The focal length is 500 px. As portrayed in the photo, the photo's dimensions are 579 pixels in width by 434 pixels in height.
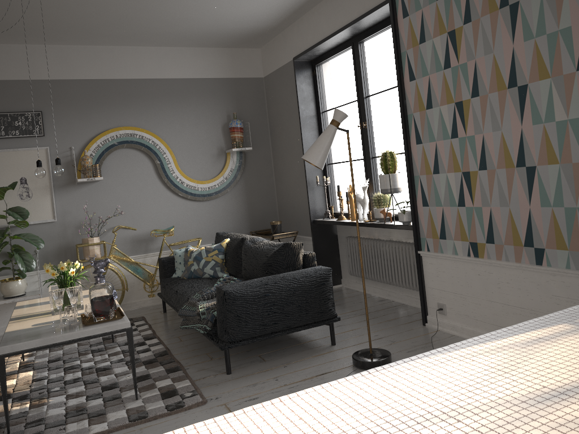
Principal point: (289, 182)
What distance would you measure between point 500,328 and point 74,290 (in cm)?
276

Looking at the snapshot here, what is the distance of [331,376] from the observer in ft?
10.4

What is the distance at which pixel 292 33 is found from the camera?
5.62 m

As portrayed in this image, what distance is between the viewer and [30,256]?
16.4 feet

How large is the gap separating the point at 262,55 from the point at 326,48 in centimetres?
144

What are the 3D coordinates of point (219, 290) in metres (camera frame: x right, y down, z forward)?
(-0.47, 0.73, 3.39)

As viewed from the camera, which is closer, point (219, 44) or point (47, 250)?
point (47, 250)

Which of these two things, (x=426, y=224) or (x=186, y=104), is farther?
(x=186, y=104)

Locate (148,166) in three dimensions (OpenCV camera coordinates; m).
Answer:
(-1.63, -0.19, 5.81)

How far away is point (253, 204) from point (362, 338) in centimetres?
287

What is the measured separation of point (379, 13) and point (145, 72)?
2.93m

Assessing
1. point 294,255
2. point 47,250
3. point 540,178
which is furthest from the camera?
point 47,250

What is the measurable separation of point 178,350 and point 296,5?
3410 millimetres

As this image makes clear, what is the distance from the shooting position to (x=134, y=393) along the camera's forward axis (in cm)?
320

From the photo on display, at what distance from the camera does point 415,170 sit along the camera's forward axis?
395cm

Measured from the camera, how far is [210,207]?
611 cm

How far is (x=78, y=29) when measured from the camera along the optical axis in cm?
504

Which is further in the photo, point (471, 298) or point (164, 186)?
point (164, 186)

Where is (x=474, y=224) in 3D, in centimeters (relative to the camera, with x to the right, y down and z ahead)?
(127, 29, 345)

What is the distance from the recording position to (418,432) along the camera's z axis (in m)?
0.91

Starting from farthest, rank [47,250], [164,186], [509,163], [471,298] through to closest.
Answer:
[164,186] → [47,250] → [471,298] → [509,163]

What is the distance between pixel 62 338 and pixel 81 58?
363 cm

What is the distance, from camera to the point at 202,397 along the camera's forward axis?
3.02m
